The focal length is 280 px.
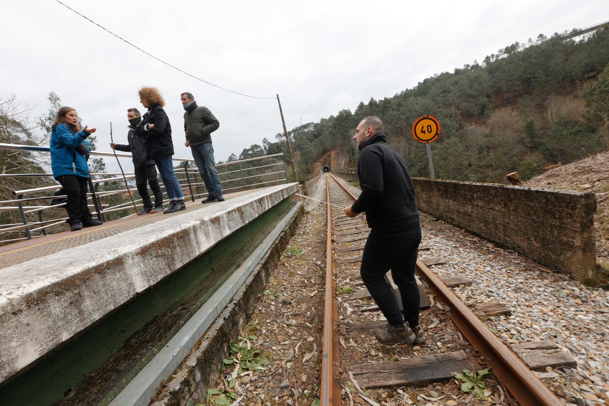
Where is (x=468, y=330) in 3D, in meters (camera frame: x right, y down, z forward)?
(1.48, 1.15, 2.57)

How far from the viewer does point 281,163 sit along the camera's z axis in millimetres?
11570

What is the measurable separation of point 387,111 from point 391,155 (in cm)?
8345

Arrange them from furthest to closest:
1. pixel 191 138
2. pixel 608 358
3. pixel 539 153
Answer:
1. pixel 539 153
2. pixel 191 138
3. pixel 608 358

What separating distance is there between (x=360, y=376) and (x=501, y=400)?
0.97m

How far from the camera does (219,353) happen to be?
8.45 ft

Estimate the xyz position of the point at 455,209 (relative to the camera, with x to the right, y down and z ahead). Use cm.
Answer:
(316, 13, 595)

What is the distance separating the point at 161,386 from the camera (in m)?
1.94

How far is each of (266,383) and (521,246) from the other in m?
3.81

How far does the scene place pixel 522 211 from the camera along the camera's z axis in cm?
389

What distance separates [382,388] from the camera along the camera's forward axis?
2.22 m

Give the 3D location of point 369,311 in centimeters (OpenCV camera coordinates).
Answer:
(75, 126, 330)

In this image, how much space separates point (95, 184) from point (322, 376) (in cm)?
587

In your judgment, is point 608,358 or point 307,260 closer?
point 608,358

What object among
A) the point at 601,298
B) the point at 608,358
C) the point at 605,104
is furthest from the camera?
the point at 605,104

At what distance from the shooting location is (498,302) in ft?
9.53

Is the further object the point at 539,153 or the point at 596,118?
the point at 539,153

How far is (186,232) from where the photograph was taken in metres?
2.61

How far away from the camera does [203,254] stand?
11.4 ft

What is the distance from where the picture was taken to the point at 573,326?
2.47m

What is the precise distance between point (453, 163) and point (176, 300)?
42.9 metres

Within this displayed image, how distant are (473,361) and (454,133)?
189 feet

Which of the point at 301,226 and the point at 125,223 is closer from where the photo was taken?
the point at 125,223
